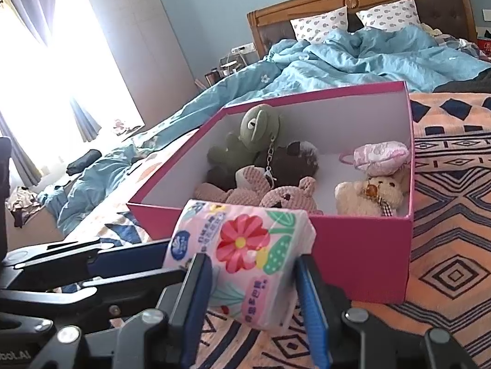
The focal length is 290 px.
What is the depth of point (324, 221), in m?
0.181
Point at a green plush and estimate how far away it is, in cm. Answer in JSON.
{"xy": [261, 122], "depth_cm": 36.7}
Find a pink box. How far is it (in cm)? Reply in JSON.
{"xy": [359, 255], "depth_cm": 18.7}
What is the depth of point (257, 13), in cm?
208.9
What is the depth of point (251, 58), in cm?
239.2
